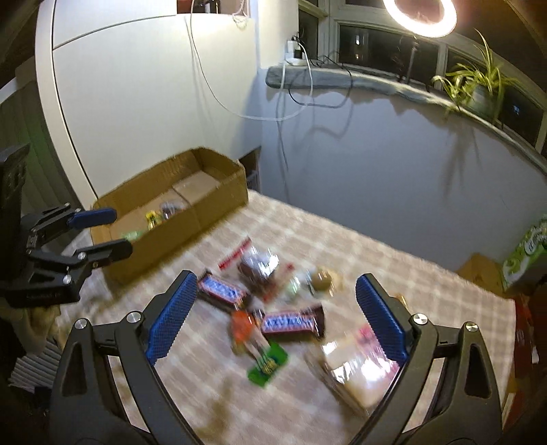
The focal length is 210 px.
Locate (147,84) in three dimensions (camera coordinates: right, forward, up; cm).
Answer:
(-29.0, 34.3, 29.9)

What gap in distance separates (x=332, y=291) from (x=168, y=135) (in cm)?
50.6

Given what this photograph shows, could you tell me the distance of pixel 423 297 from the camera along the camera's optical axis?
0.703 feet

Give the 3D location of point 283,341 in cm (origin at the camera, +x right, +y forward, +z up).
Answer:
(0.9, 19.8, -13.4)

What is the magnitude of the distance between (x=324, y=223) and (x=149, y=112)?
45.3 cm

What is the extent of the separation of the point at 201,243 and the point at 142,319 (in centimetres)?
24.0

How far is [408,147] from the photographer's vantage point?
0.51m

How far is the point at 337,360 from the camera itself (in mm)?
154

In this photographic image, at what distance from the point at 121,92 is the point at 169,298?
1.519 feet

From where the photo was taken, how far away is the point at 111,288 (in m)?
0.23

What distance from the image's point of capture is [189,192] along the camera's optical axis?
0.38 meters

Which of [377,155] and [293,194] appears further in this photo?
[293,194]

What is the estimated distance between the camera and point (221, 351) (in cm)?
18.7

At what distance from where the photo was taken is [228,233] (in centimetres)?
31.3

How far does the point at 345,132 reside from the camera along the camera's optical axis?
0.61 metres

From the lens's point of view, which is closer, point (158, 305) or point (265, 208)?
point (158, 305)
